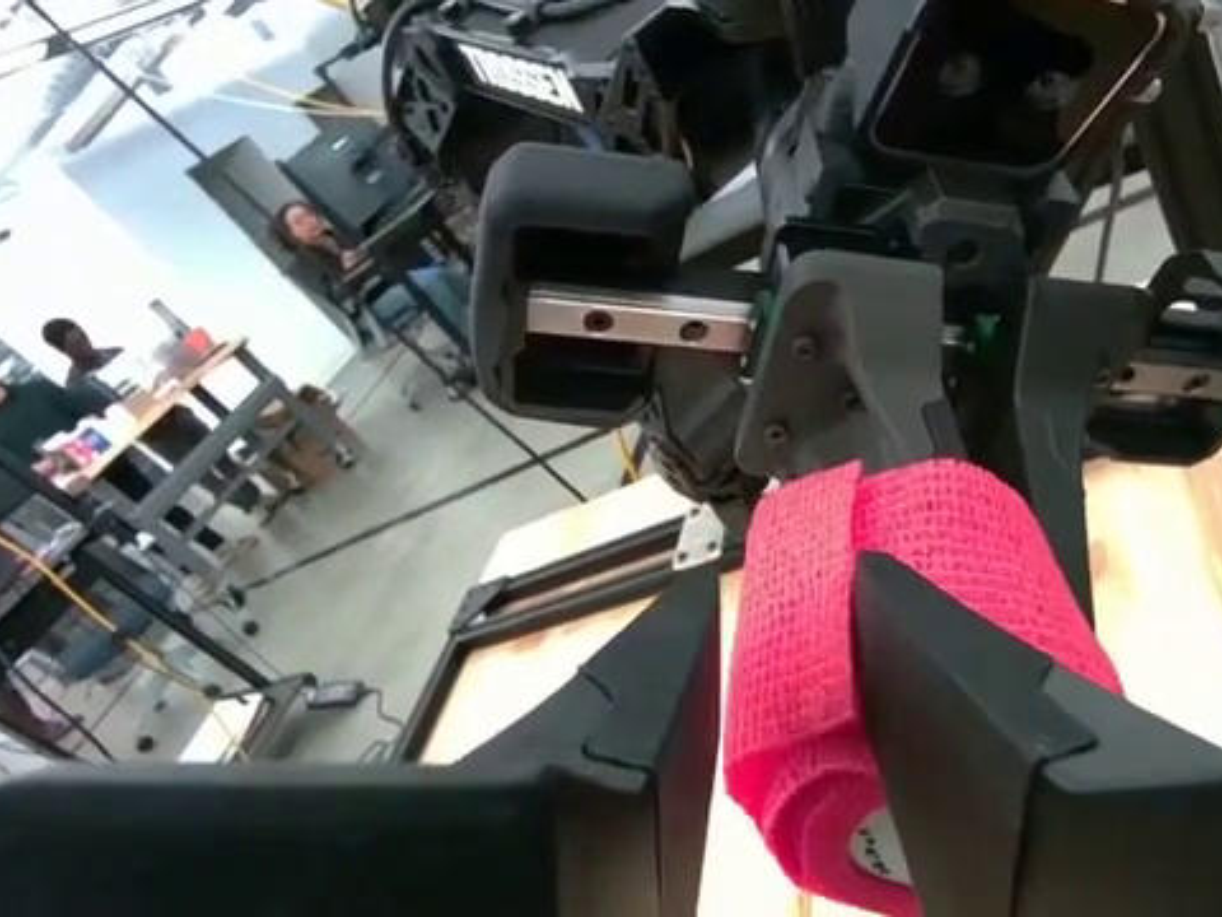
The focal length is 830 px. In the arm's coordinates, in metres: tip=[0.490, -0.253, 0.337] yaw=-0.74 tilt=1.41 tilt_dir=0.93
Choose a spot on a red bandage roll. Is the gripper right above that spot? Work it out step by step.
Red bandage roll: at (933, 513)
Where the gripper would land: (802, 634)
Gap right in the picture ≈ 0.022 m
Gap up in the picture ≈ 0.015 m
Picture right, in the arm's axes = (cos(yaw), sin(yaw)) = (cos(-0.74), sin(-0.74)) = (0.738, -0.674)
Picture up, in the arm's axes = (-sin(yaw), cos(yaw)) = (0.674, 0.738)
Move = gap right × picture right + gap up × picture up = 0.022 × (0.738, -0.674) + 0.015 × (0.674, 0.738) = (0.026, -0.004) m
Goal = tip + move = (0.490, -0.253) + (0.026, -0.004) = (0.516, -0.257) m
Length of the move = √(0.026² + (-0.004)²) = 0.026 m
Lined up (within 0.02 m)? 0.026 ≥ 0.02, so no
